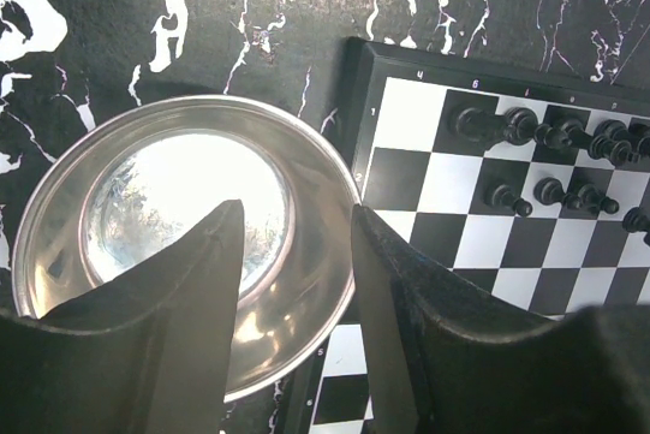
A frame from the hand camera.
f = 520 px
Distance from the end of the fingers to the steel bowl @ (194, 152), please. [centimeters] Number only. -> 9.4
Please estimate how far the board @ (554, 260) lies ahead of the gripper tips along its pointing axis. [centimeters] Number only. -> 6.5
What is the remaining forward travel for the fingers to reach the black pawn @ (550, 194), in centimeters? Number only. -> 8.1
Compute the lateral displacement of the black pawn @ (550, 194) from the center of the fingertips. [centimeters] Number only. Use signs: + is left. -> -13.6
Tell me if the board is further right than the fingers. -> Yep
